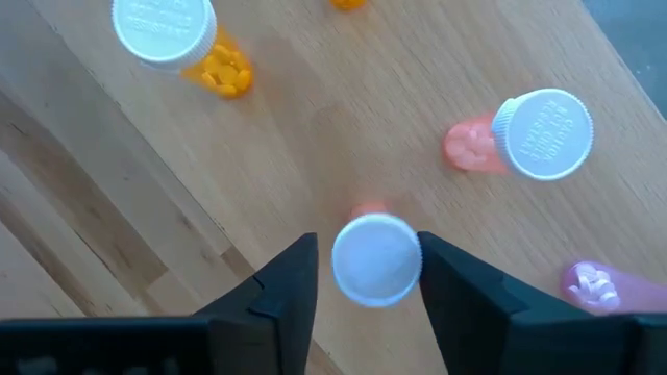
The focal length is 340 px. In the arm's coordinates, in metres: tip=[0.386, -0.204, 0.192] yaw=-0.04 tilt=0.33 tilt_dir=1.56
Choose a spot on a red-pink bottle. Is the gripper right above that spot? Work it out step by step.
Red-pink bottle: pixel (375, 258)
Spot straight below the gripper: (372, 244)
Error right in the picture ≈ 0.000 m
Error up in the picture ≈ -0.001 m
Picture right, in the arm's axes = (cos(yaw), sin(yaw)) = (cos(-0.04), sin(-0.04)) = (0.999, -0.040)
Picture up, in the arm's axes = (-sin(yaw), cos(yaw)) = (0.040, 0.999)
Move = error right × picture right + error up × picture up = 0.000 × (0.999, -0.040) + (-0.001) × (0.040, 0.999) = (0.000, -0.001) m
Goal = tip + move = (0.386, -0.204) + (0.000, -0.001) = (0.386, -0.205) m
Length of the move = √(0.000² + (-0.001)²) = 0.001 m
Lined up (within 0.02 m)? 0.001 < 0.02, so yes
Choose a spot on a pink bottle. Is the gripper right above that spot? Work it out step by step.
Pink bottle: pixel (599, 283)
Spot straight below the gripper: (372, 244)
Error right in the picture ≈ 0.108 m
Error up in the picture ≈ -0.027 m
Picture right, in the arm's axes = (cos(yaw), sin(yaw)) = (cos(-0.04), sin(-0.04)) = (0.999, -0.040)
Picture up, in the arm's axes = (-sin(yaw), cos(yaw)) = (0.040, 0.999)
Move = error right × picture right + error up × picture up = 0.108 × (0.999, -0.040) + (-0.027) × (0.040, 0.999) = (0.107, -0.031) m
Goal = tip + move = (0.386, -0.204) + (0.107, -0.031) = (0.493, -0.235) m
Length of the move = √(0.107² + (-0.031)²) = 0.111 m
Lined up (within 0.02 m)? 0.111 ≥ 0.02, so no
